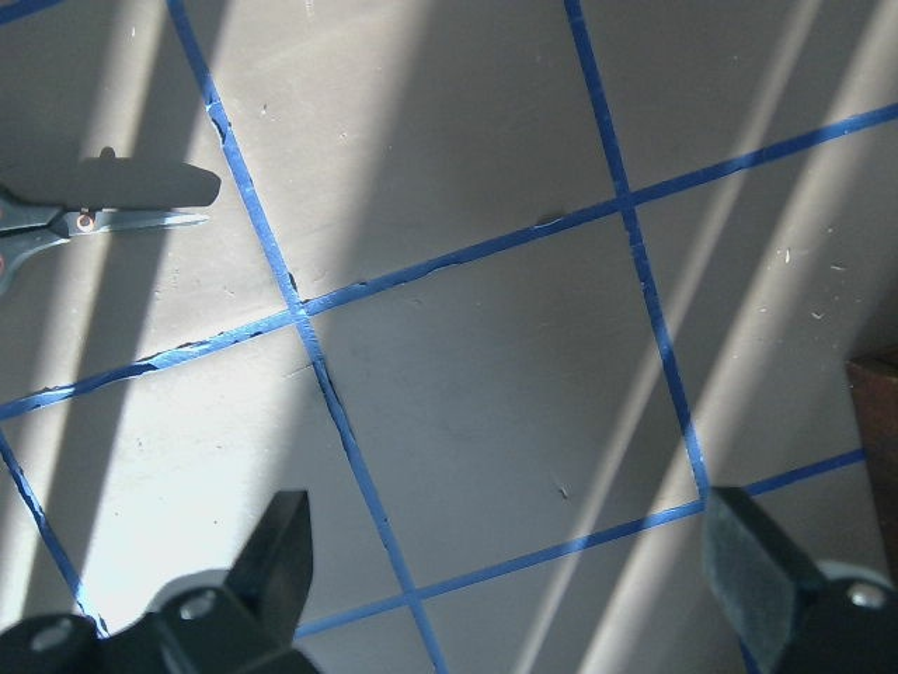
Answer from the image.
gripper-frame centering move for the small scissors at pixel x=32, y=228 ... left by 297 mm, up by 52 mm
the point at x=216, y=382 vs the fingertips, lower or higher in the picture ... higher
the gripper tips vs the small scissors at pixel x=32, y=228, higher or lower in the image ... lower
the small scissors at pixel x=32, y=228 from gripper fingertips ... 409 mm
